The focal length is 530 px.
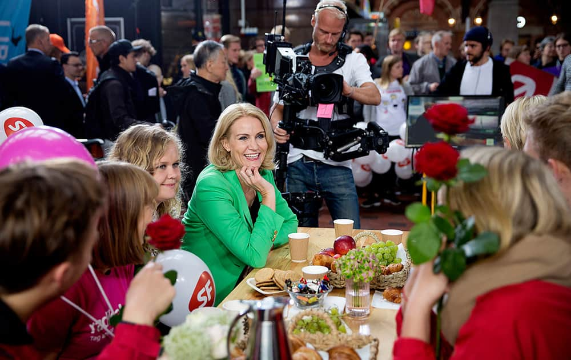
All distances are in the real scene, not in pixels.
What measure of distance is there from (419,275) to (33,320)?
100 cm

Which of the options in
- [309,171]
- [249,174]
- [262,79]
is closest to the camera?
[249,174]

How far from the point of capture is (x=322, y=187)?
10.5 feet

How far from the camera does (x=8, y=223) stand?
37.0 inches

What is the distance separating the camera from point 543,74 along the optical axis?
6.26 meters

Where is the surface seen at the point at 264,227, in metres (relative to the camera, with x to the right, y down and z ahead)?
(-0.09, 0.20, 2.25)

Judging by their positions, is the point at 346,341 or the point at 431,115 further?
the point at 346,341

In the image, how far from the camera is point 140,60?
6.41 m

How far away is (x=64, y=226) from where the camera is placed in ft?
3.22

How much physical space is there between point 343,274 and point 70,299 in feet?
2.61

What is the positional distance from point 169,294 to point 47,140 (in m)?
0.64

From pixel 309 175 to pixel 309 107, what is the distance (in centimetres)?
41

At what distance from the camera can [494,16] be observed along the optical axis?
48.0 feet

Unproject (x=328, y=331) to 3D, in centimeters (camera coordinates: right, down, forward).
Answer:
(11, 41, 144)

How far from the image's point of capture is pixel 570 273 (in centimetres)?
107

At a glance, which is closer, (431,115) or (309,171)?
(431,115)

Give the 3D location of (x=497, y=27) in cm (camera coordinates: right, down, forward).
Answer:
(583, -419, 1461)

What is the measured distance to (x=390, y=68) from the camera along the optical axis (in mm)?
6074

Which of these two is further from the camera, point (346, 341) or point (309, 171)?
point (309, 171)

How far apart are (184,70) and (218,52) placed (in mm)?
2823

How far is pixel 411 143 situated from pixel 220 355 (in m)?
3.66

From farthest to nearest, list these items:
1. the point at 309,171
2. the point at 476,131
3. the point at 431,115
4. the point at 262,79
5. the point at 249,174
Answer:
the point at 262,79 → the point at 476,131 → the point at 309,171 → the point at 249,174 → the point at 431,115

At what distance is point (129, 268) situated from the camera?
176 centimetres
